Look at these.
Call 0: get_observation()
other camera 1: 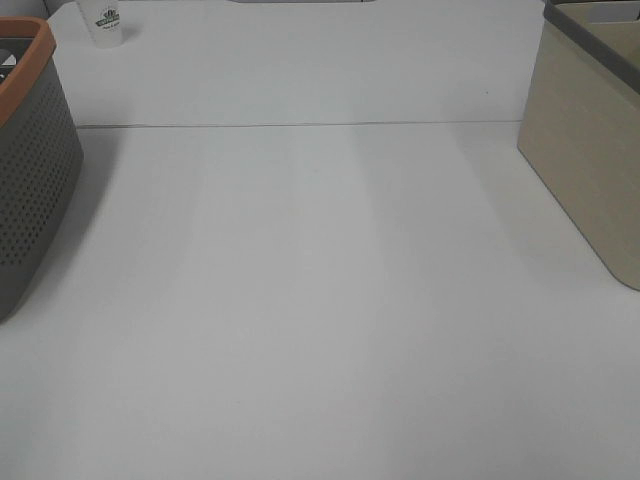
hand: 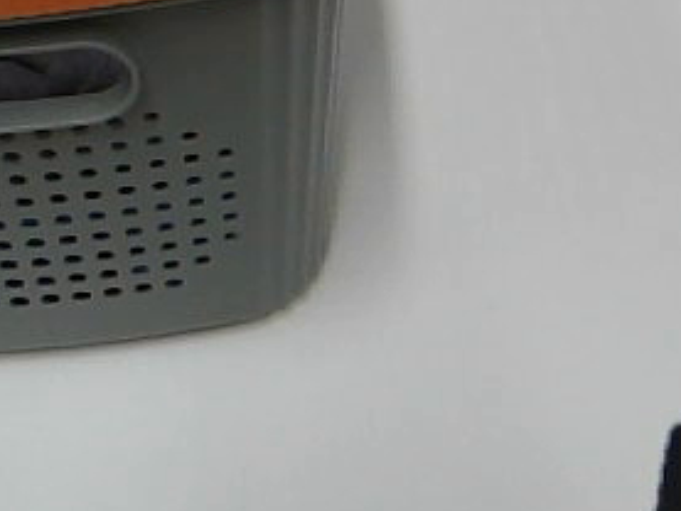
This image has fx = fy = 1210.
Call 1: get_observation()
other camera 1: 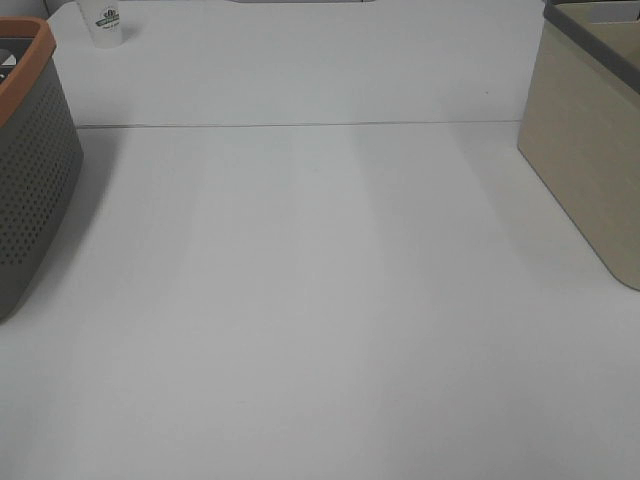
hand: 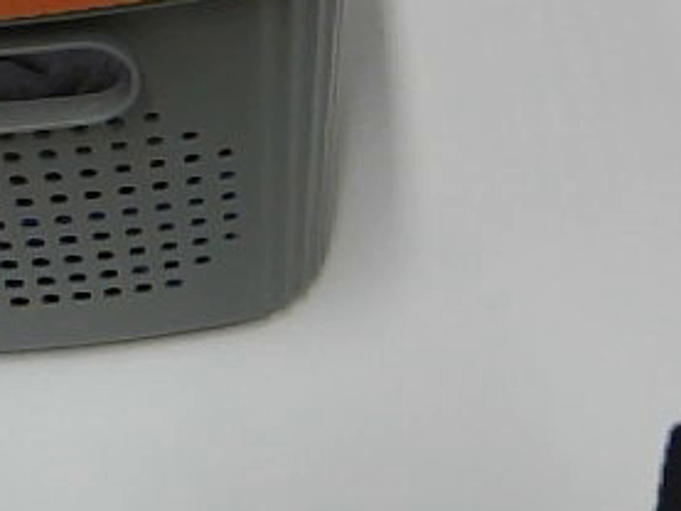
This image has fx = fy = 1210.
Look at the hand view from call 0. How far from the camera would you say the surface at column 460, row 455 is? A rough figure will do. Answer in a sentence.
The camera is separated from the surface at column 460, row 455 by 41 cm.
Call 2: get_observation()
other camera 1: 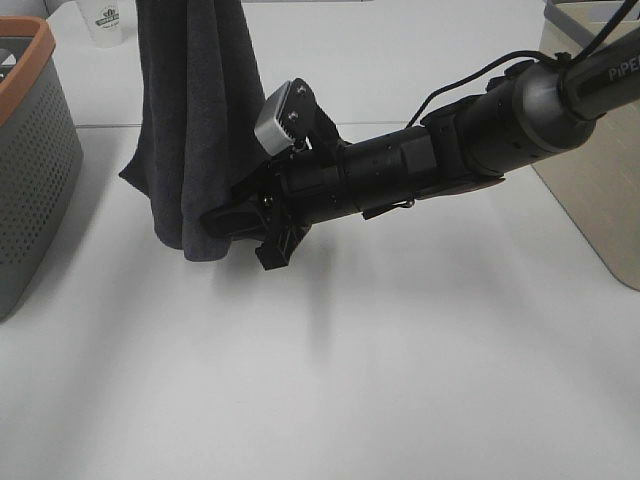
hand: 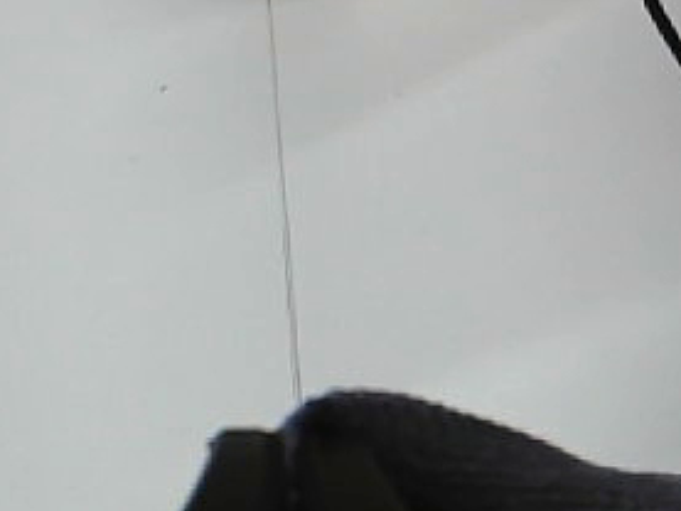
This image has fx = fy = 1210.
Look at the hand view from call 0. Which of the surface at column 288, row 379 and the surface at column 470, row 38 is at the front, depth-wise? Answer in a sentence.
Of the surface at column 288, row 379 and the surface at column 470, row 38, the camera is closer to the surface at column 288, row 379.
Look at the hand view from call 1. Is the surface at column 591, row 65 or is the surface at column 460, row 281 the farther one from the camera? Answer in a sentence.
Between the surface at column 591, row 65 and the surface at column 460, row 281, the one lying at greater depth is the surface at column 591, row 65.
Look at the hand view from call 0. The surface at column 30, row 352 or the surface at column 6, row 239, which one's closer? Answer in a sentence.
Between the surface at column 6, row 239 and the surface at column 30, row 352, the lens is nearest to the surface at column 6, row 239.
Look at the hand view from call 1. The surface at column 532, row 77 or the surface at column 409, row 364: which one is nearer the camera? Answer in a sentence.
Comparing the surface at column 532, row 77 and the surface at column 409, row 364, the smaller distance from the camera belongs to the surface at column 409, row 364.
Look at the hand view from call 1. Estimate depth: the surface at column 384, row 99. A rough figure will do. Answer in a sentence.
The surface at column 384, row 99 has a depth from the camera of 52 cm.
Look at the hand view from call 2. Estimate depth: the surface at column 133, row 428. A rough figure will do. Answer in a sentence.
The surface at column 133, row 428 sits 74 cm from the camera.
